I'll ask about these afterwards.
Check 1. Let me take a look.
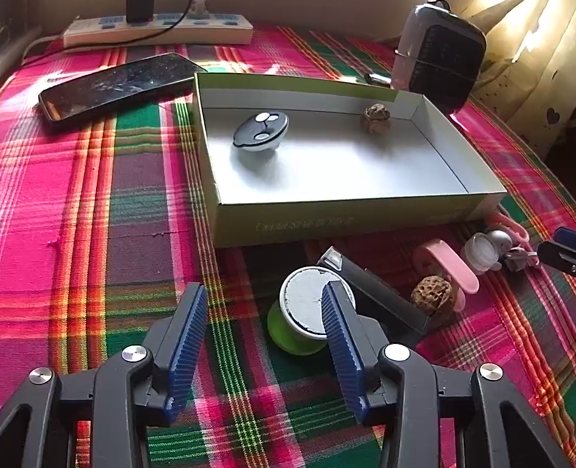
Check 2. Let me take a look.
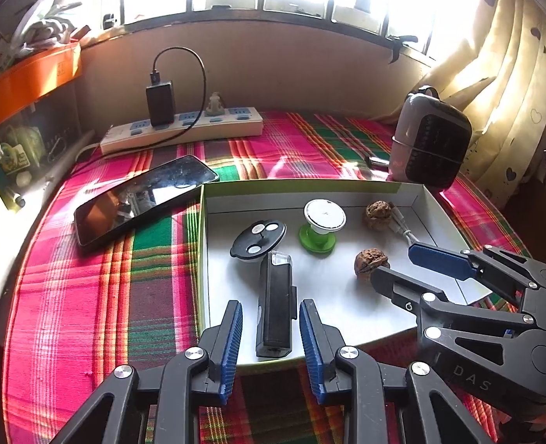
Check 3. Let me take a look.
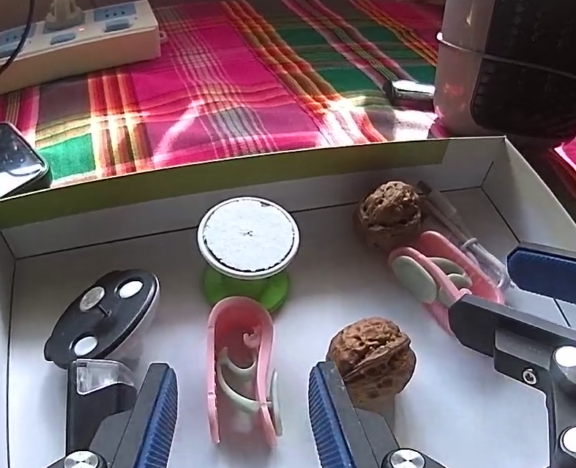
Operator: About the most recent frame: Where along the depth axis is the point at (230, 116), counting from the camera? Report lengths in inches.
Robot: 10.2 inches
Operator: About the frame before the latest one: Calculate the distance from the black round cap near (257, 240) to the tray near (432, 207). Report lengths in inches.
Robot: 7.9 inches
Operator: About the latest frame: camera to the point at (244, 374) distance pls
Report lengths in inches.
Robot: 5.5 inches
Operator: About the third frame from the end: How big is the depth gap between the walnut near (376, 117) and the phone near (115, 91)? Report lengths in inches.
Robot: 1.6 inches
